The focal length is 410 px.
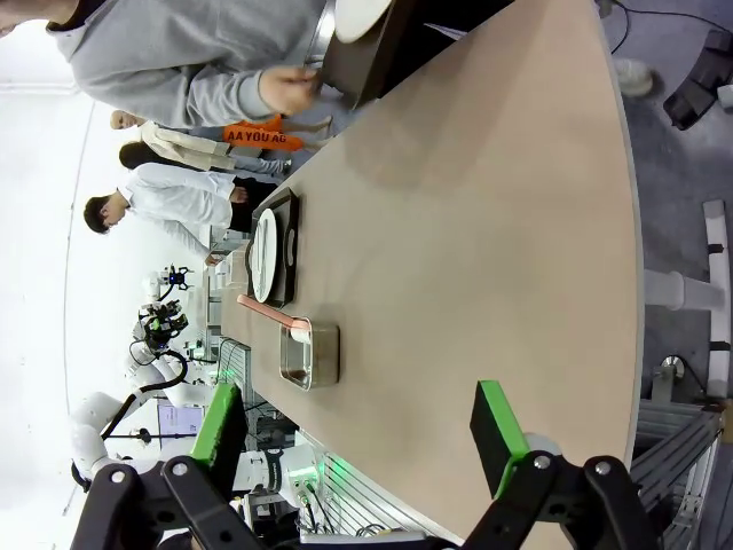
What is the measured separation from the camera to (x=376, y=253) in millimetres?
614

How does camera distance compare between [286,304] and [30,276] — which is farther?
[30,276]

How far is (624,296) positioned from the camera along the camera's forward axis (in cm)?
27.6

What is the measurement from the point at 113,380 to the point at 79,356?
0.44 metres

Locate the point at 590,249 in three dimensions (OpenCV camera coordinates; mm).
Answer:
(182, -27, 307)

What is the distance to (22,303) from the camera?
3.08 meters

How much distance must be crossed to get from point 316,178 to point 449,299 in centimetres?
50.3

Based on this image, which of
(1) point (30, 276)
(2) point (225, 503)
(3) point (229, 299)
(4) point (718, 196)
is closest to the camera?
(2) point (225, 503)

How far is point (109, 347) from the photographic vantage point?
3601 mm

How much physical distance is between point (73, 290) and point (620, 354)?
4.40 m

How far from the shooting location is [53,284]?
3.27 meters

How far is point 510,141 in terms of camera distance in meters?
0.39

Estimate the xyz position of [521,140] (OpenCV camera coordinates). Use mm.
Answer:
(151, -140, 375)

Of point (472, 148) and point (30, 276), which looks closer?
point (472, 148)

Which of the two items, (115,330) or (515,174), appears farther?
(115,330)

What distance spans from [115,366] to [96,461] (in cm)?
341.1

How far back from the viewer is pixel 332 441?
28.10 inches

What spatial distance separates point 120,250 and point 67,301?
777 mm

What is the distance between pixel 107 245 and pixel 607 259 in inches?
170.14

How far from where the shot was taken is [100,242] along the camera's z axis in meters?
3.53

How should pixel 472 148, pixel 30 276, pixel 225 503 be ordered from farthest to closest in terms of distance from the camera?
pixel 30 276
pixel 472 148
pixel 225 503

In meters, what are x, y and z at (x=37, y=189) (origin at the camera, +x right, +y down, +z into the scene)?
(-3.314, -0.926, 3.137)

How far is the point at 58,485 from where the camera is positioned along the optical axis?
3.19 metres
